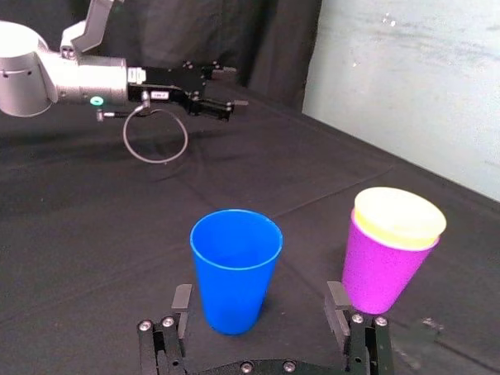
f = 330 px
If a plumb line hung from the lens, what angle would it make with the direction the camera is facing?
58 degrees
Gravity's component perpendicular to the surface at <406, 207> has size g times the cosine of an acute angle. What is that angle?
4 degrees
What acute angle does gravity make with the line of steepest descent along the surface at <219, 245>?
5 degrees
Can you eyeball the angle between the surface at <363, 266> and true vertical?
7 degrees
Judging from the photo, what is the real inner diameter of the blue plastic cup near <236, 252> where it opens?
6 cm
